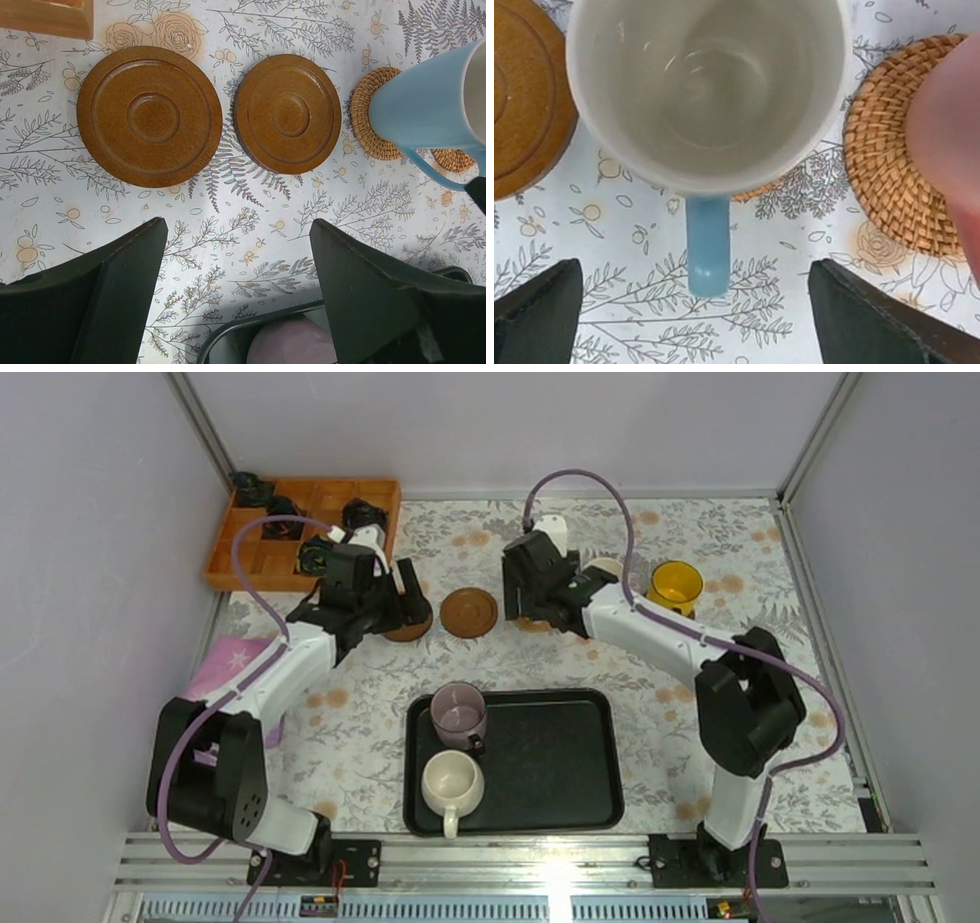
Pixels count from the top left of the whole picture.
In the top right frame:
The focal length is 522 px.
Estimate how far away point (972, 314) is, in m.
0.260
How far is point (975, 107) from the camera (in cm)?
16.1
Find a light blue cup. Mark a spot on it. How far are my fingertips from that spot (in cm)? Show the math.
Where the fingertips would meet: at (695, 273), depth ≈ 14.9 cm
Light blue cup: at (707, 43), depth ≈ 24.3 cm
Ahead = object depth − fingertip depth = 24.3 − 14.9 = 9.4 cm
Right of the fingertips ≈ 0.5 cm
Down from the fingertips ≈ -9.6 cm
Total distance = √(ahead² + right² + down²) = √(9.4² + 0.5² + (-9.6)²) = 13.4 cm
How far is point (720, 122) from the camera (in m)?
0.249
